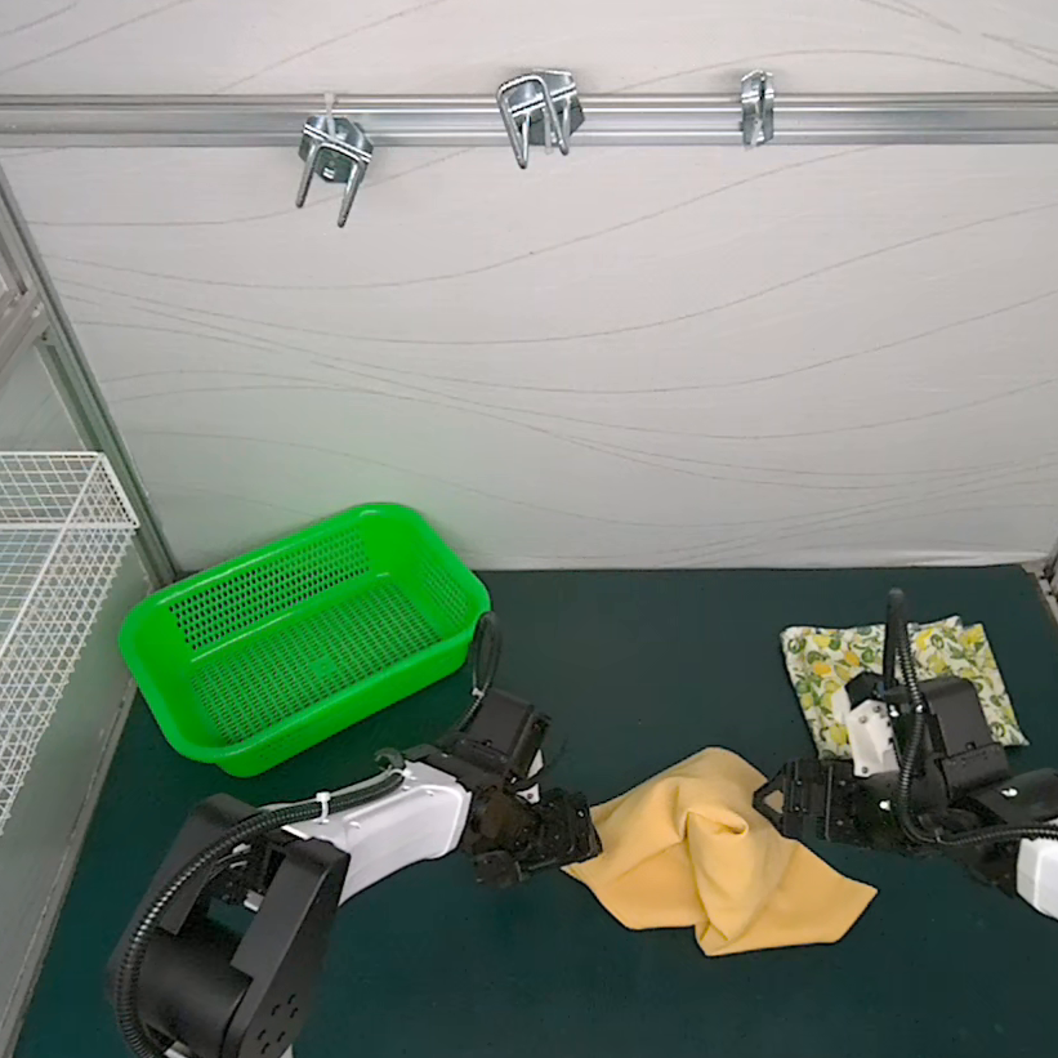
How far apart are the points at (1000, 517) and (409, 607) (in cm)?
77.0
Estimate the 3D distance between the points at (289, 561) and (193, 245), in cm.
36.5
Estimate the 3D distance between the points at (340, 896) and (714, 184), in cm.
73.9
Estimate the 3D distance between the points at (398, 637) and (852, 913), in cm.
61.4
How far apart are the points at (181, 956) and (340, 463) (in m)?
0.747
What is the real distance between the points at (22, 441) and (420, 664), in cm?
46.1
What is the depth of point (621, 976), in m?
0.900
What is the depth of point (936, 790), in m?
0.663
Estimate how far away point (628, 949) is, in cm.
92.2
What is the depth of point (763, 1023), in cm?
88.0
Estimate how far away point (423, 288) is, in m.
0.965
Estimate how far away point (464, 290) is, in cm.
96.3
